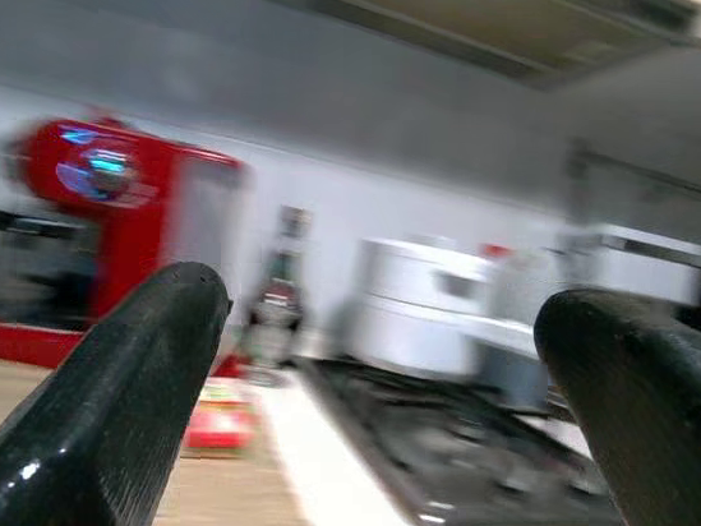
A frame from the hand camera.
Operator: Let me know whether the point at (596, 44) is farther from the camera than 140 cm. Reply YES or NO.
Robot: NO
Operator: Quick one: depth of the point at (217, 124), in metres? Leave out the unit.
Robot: 0.833
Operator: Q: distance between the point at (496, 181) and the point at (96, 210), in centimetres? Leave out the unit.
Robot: 70.0
